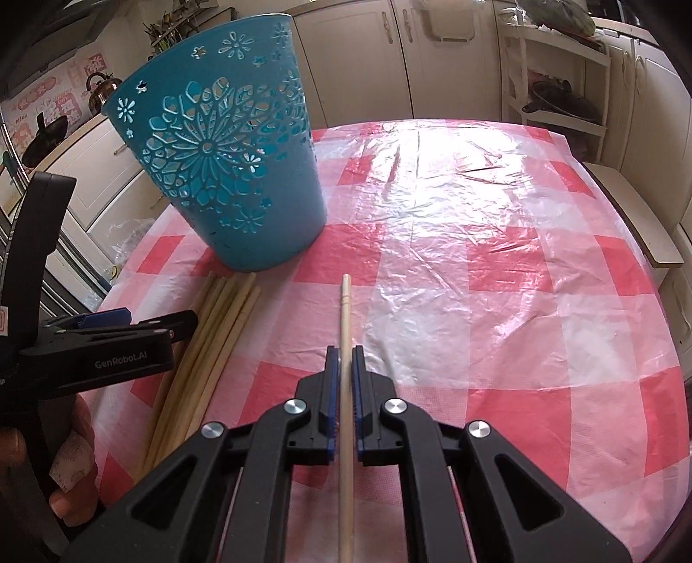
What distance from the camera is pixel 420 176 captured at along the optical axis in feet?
0.715

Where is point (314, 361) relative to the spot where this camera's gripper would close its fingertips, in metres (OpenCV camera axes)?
(-0.018, 0.001, 0.008)

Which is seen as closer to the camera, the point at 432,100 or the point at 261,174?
the point at 261,174

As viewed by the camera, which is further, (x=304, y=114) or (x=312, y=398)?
(x=304, y=114)

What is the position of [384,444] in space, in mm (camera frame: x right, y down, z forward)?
(11, 45, 68)

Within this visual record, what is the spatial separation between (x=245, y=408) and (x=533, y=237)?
8.27 inches

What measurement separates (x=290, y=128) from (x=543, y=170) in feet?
0.766

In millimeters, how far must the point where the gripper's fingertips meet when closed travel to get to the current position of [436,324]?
50

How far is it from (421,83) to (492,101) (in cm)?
29.1

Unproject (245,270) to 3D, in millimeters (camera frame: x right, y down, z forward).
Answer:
(-76, -15, 189)

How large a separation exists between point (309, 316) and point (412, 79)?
1.049 metres

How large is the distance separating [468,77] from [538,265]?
1.008 metres

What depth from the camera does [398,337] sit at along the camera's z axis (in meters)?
0.134

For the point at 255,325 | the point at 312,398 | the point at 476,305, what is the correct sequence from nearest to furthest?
1. the point at 312,398
2. the point at 476,305
3. the point at 255,325

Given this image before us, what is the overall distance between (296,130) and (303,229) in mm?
69

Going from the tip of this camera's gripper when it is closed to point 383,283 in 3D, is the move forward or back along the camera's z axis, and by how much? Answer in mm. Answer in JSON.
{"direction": "forward", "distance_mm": 28}

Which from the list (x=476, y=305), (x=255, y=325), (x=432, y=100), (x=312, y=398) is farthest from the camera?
(x=432, y=100)

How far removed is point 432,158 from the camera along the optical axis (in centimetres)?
23.3

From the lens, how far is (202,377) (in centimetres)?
14.3

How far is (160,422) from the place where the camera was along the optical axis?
125mm

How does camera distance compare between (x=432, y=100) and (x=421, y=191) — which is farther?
(x=432, y=100)

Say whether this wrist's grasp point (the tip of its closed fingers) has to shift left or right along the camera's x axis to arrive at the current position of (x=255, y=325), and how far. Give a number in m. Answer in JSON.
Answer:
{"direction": "left", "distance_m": 0.058}

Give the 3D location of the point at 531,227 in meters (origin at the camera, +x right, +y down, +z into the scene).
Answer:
(0.133, -0.045, 0.154)

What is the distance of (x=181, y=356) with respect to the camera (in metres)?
0.157

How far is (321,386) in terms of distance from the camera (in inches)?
3.76

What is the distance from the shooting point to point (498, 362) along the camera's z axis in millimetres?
110

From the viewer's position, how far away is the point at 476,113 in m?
0.791
